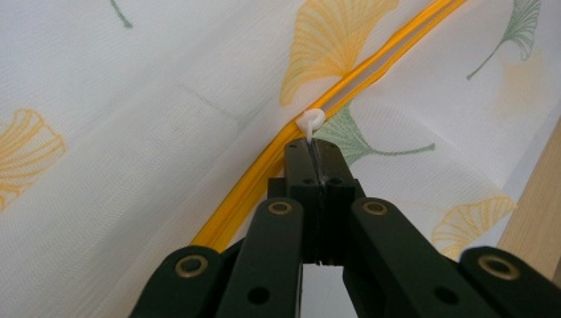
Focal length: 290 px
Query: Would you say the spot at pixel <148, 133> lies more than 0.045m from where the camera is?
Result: yes
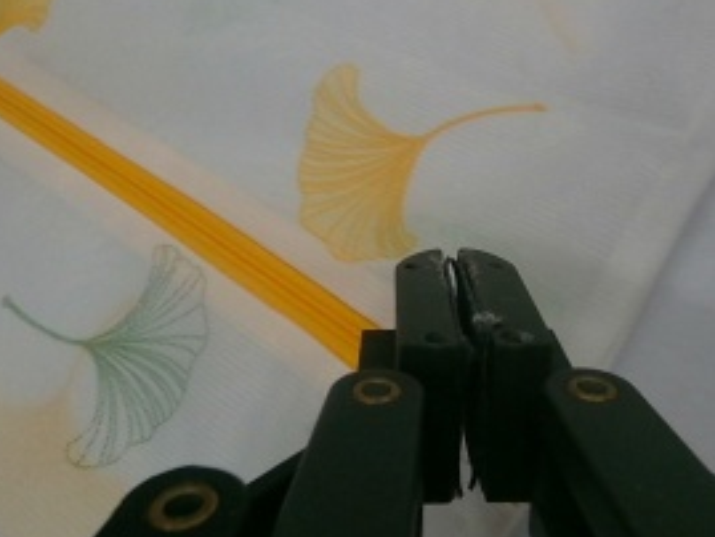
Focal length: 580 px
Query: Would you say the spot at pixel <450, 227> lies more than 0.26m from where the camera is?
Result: no
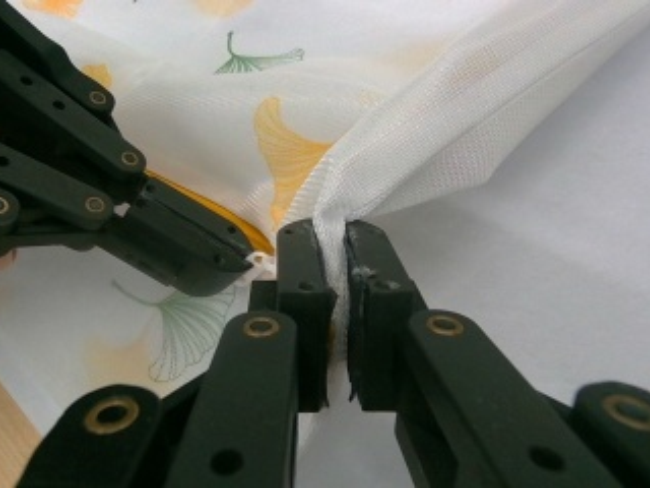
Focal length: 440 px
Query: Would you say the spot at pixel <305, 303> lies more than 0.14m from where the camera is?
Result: no
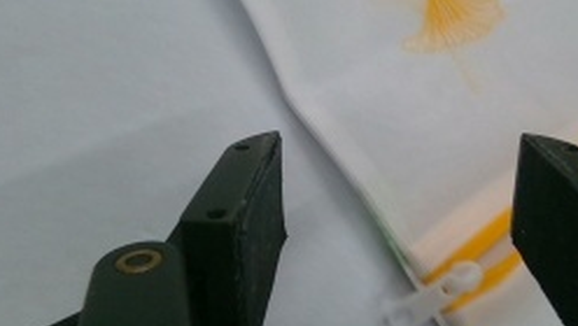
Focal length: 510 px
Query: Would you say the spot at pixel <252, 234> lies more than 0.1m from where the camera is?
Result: no
